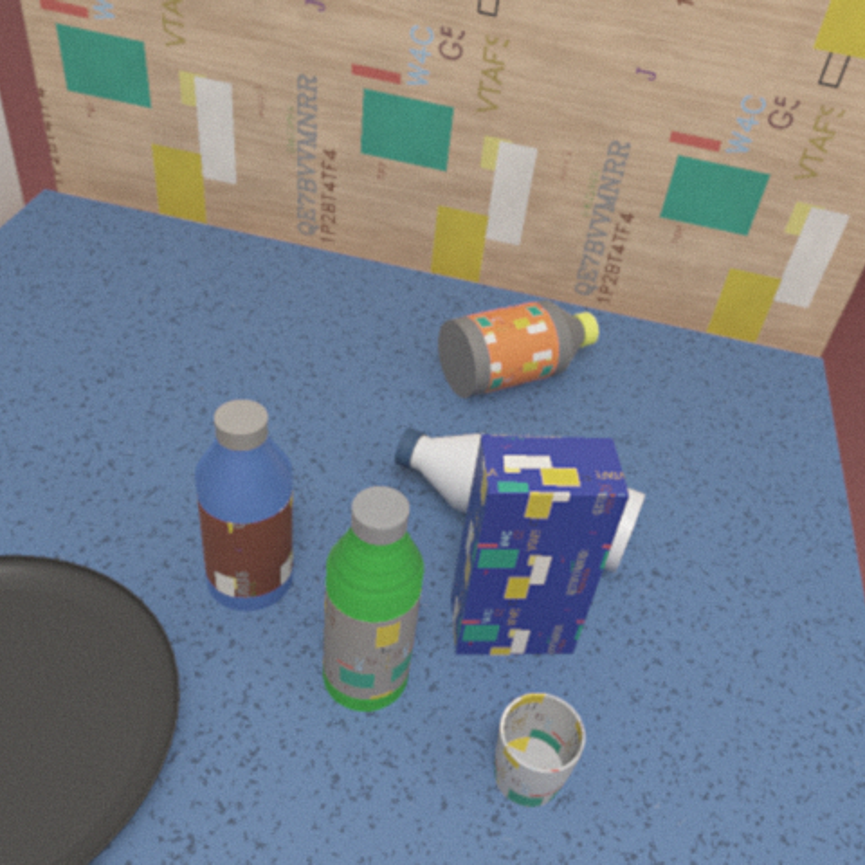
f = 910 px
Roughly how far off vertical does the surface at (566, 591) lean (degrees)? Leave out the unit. 0
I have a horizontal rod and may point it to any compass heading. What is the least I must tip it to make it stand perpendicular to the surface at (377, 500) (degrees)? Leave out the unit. 90
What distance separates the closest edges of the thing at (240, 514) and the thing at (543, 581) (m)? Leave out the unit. 0.11
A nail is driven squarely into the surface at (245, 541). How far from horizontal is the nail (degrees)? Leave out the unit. 0
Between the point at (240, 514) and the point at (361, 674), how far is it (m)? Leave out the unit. 0.12
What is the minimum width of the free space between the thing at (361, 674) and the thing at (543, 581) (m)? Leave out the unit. 0.03
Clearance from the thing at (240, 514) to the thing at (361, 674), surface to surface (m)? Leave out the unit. 0.05
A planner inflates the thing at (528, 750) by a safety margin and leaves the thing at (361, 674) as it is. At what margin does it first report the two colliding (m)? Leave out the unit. 0.07
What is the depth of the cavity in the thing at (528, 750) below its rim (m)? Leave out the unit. 0.04
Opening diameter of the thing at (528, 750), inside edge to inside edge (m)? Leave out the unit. 0.05
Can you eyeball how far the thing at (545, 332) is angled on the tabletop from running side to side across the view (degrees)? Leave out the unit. 27
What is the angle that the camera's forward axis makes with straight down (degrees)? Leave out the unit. 47
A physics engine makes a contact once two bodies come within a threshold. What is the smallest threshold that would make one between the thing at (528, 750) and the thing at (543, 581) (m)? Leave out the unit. 0.06
